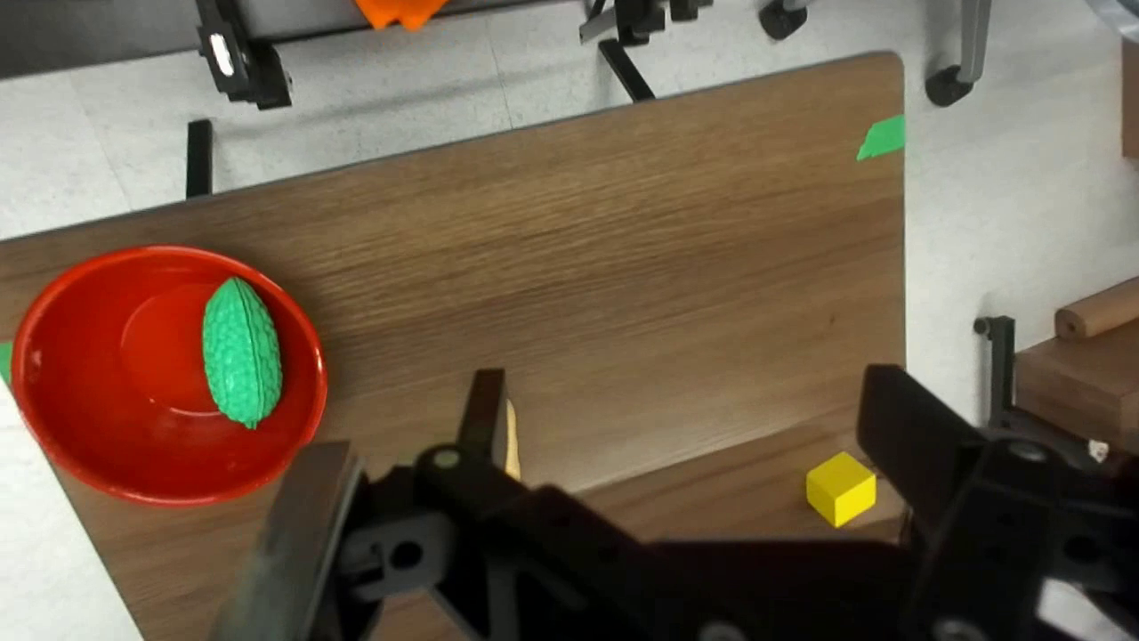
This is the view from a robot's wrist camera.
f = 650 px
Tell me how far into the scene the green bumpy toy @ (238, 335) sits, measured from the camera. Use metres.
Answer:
Depth: 0.38 m.
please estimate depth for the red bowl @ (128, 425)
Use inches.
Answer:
Approximately 16 in.
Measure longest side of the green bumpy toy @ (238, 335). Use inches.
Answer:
That's around 4 in.
